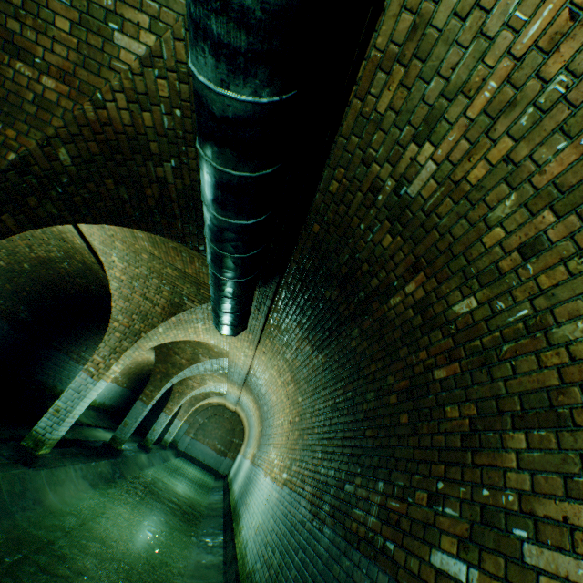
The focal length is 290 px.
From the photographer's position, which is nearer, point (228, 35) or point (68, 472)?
point (228, 35)

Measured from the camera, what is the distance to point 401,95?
1.96 metres

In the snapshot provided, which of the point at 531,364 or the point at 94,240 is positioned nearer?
the point at 531,364

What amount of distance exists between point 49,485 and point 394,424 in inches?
280

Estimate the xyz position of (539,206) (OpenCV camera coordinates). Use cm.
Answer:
(129, -44, 151)

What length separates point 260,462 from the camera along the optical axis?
995 cm

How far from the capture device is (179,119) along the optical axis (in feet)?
9.24

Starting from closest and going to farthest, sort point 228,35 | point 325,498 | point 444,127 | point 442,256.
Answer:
point 228,35, point 444,127, point 442,256, point 325,498

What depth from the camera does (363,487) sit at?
111 inches

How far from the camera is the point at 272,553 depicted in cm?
440

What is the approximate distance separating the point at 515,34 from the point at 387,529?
3.19 meters

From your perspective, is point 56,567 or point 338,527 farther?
point 56,567

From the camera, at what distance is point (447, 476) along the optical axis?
6.18ft

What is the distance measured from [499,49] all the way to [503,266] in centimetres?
113

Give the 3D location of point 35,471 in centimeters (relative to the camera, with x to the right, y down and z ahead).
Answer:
(-496, 349, 566)

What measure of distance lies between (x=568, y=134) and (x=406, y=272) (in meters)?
1.34

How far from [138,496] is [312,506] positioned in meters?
8.42

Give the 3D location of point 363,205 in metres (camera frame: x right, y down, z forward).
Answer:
(0.67, -0.79, 2.69)

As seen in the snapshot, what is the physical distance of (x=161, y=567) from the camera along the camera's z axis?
5.64 metres

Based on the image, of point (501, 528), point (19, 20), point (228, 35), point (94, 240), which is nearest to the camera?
point (228, 35)

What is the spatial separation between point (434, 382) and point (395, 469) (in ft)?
2.78

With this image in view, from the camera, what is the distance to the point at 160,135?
2.95 meters

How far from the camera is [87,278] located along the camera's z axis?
995 cm
